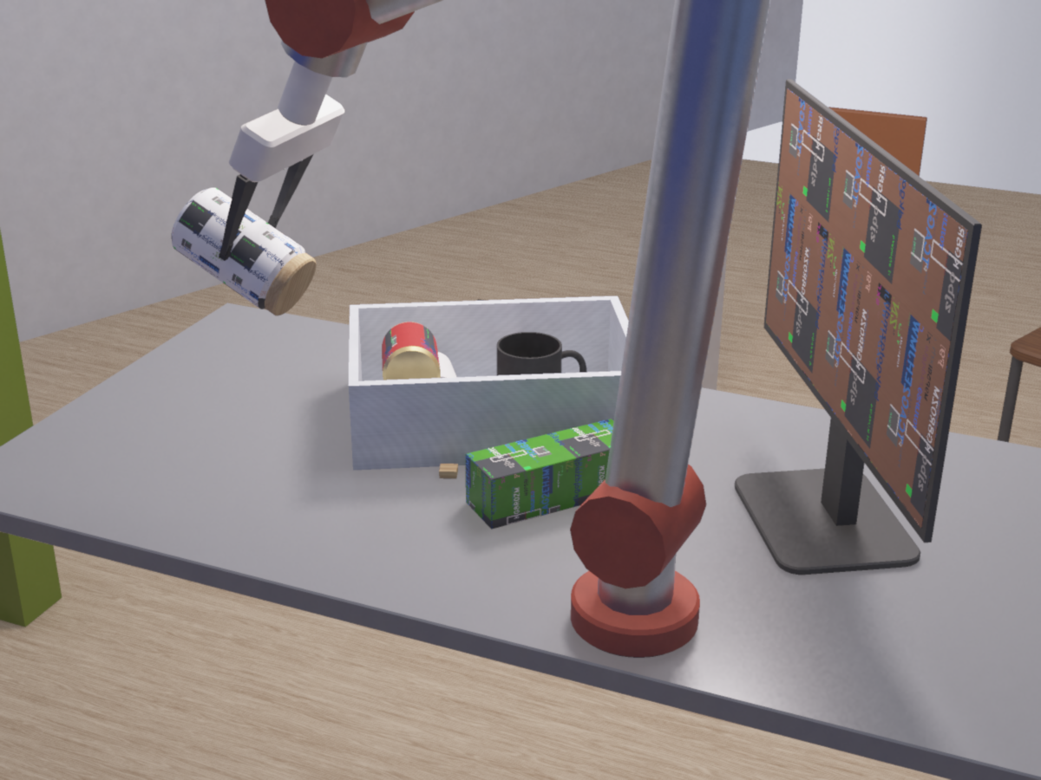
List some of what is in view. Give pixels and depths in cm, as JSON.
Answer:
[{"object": "box", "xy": [537, 474], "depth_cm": 165.3}, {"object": "jar", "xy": [251, 256], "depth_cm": 149.9}]

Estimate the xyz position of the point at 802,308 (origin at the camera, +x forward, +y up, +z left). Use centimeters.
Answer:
(169.3, 10.0, -34.2)

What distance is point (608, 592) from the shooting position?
4.740 ft

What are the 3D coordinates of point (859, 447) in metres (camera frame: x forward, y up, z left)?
(1.533, -0.063, -0.372)

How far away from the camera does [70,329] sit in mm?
4508

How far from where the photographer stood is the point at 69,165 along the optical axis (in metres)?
4.34

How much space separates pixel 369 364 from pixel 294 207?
311.1 centimetres

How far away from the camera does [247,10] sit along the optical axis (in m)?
4.59

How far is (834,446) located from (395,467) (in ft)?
1.81

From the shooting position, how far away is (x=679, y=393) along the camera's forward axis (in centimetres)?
132.1

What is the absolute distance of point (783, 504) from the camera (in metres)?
1.69

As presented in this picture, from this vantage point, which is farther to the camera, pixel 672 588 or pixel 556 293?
pixel 556 293

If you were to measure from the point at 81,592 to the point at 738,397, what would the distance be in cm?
183.3

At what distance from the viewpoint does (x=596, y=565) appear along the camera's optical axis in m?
1.41

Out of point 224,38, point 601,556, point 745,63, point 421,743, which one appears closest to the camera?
point 745,63

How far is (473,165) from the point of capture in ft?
18.08

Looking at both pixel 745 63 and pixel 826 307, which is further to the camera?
pixel 826 307

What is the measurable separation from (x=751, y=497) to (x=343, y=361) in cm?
68.0
